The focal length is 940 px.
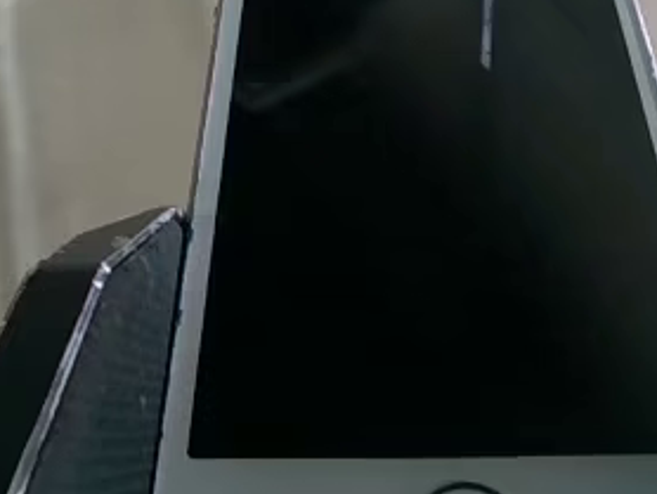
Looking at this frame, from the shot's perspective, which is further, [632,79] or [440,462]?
[632,79]

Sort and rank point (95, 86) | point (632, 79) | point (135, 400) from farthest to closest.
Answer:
1. point (95, 86)
2. point (632, 79)
3. point (135, 400)

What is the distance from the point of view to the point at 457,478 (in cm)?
8.3

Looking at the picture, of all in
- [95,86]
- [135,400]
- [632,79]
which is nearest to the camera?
[135,400]

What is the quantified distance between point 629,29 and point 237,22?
51mm

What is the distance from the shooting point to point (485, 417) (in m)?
0.086

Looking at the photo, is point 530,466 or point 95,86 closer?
point 530,466

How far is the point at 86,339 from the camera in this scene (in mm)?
71

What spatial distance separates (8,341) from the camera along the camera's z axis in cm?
7.1

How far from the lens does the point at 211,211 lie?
0.333 ft

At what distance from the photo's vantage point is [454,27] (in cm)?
11.7

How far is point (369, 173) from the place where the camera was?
10.3 cm

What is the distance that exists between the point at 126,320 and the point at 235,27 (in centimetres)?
5.4

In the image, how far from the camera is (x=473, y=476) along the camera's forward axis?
83 millimetres

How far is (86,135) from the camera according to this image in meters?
0.204

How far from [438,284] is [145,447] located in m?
0.032

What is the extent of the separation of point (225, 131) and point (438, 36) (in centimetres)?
3.0

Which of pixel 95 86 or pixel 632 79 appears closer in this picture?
pixel 632 79

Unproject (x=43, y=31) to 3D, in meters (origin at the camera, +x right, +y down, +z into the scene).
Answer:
(-0.068, -0.051, 0.220)

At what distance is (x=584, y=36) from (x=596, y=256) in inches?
1.35

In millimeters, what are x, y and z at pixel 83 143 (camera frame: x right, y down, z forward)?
(-53, -23, 203)

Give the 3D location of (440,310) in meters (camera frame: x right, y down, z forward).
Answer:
(0.011, 0.006, 0.093)
